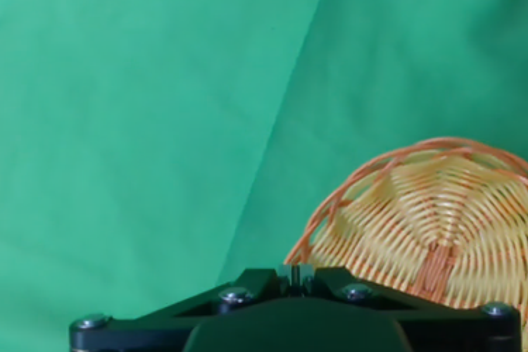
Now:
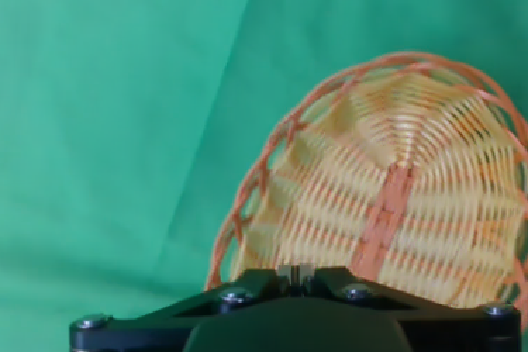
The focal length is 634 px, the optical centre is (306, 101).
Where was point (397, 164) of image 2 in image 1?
[438, 242]
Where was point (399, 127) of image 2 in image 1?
[440, 206]
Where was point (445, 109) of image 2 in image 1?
[487, 190]
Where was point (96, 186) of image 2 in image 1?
[142, 250]
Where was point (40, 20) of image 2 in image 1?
[93, 87]
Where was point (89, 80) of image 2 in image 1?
[138, 147]
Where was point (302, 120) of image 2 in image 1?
[344, 197]
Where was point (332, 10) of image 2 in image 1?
[376, 85]
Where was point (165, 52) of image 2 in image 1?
[212, 121]
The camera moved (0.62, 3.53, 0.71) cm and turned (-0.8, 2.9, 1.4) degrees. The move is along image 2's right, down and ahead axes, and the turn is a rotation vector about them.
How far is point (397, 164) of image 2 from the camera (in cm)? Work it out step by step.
In image 1: (438, 242)
Lens distortion: small
With the camera's turn undone = (438, 242) rotated by (0.8, -2.9, -1.4) degrees = (408, 229)
Parallax in y = 229 - 164 = 65 px
Pixels from centre = 229 - 101 = 128 px
Depth = (focal length * move down - pixels from centre * move ahead) / parallax = (634 * 3.53 - 128 * 0.71) / 65 = (2238.02 - 90.88) / 65 = 2147.14 / 65 = 33.0 cm
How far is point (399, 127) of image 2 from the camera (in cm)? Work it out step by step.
In image 1: (440, 206)
Lens distortion: small
With the camera's turn undone = (440, 206) rotated by (0.8, -2.9, -1.4) degrees = (409, 193)
Parallax in y = 193 - 127 = 66 px
Pixels from centre = 193 - 101 = 92 px
Depth = (focal length * move down - pixels from centre * move ahead) / parallax = (634 * 3.53 - 92 * 0.71) / 66 = (2238.02 - 65.32) / 66 = 2172.7 / 66 = 32.9 cm
